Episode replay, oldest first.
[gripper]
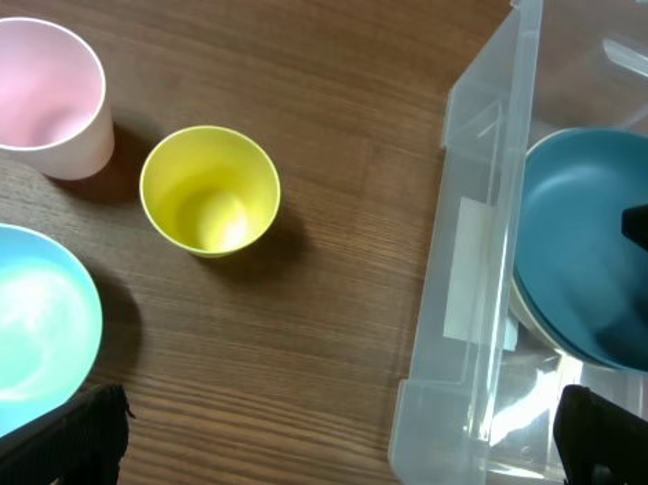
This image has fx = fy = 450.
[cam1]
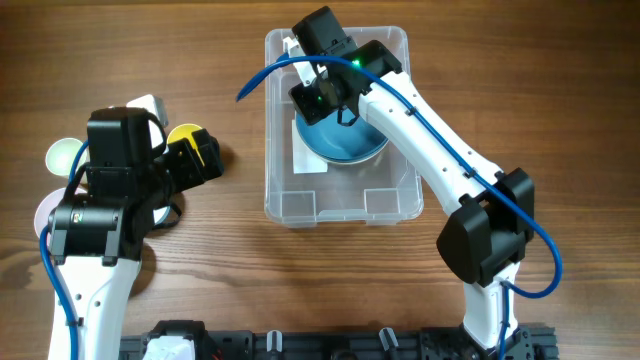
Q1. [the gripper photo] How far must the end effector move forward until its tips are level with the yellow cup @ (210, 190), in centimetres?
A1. 24.1 cm

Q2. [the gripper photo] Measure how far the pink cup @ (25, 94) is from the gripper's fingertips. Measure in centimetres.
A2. 30.8 cm

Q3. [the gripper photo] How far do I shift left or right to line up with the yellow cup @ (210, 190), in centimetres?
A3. 9.8 cm left

